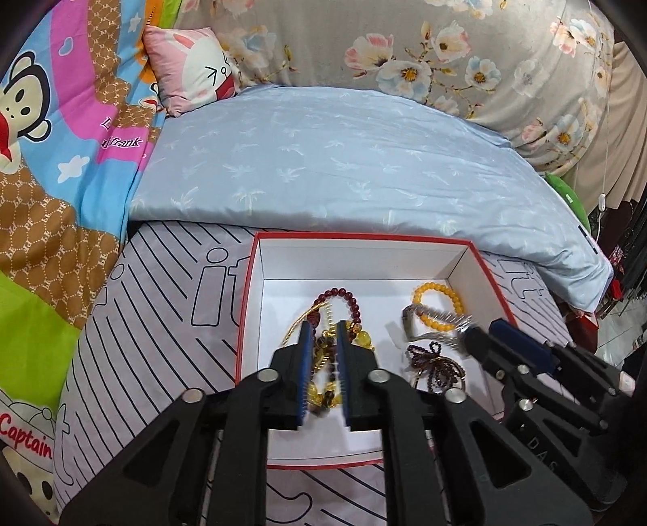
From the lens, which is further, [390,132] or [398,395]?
[390,132]

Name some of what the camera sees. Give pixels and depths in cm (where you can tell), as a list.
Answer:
- yellow bead bracelet (429, 288)
- cartoon quilt (60, 162)
- silver watch (429, 319): 23.7 cm
- red-rimmed white box (364, 238): 22.8 cm
- folded light blue quilt (344, 162): 39.0 cm
- pink pillow (194, 68): 50.5 cm

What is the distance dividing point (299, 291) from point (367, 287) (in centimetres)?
7.2

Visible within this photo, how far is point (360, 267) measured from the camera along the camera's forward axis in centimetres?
25.3

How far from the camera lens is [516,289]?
0.282m

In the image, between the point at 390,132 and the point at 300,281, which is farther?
the point at 390,132

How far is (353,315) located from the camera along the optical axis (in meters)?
0.234

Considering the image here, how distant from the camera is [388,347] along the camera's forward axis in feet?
0.713

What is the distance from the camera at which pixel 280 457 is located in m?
0.143

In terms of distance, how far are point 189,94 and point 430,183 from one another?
713 millimetres

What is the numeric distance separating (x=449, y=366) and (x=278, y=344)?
160 millimetres

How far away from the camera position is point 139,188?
0.953ft

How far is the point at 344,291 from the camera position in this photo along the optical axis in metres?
0.249

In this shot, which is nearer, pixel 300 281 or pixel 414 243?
pixel 414 243

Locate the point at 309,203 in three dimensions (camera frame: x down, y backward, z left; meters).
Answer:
(-0.073, -0.299, 0.017)

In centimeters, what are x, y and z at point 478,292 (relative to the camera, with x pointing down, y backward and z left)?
(3.1, -22.7, -16.4)

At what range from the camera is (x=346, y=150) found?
16.85 inches

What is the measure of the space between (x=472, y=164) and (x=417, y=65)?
54.1 centimetres
